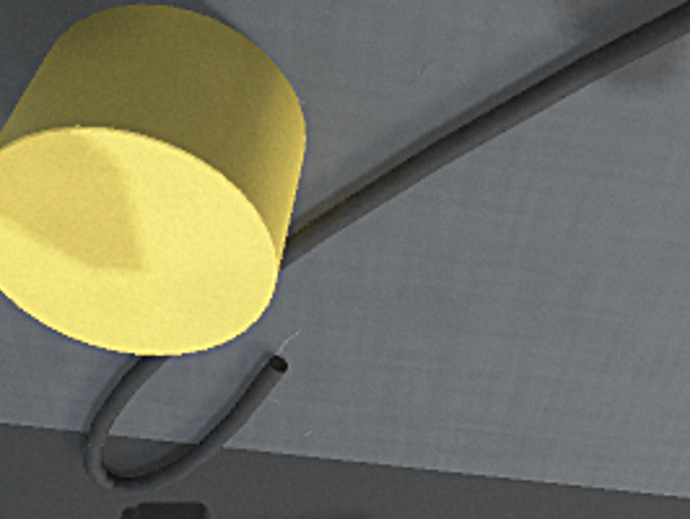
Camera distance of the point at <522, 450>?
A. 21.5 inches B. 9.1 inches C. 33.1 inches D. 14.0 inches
B. 9.1 inches
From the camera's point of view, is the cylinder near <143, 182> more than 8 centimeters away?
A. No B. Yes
B. Yes
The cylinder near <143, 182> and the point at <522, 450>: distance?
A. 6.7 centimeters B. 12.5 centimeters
B. 12.5 centimeters
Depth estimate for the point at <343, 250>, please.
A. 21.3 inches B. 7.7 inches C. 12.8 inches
B. 7.7 inches
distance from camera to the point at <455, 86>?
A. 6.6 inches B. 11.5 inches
A. 6.6 inches
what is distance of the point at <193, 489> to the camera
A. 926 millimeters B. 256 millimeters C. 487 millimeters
B. 256 millimeters
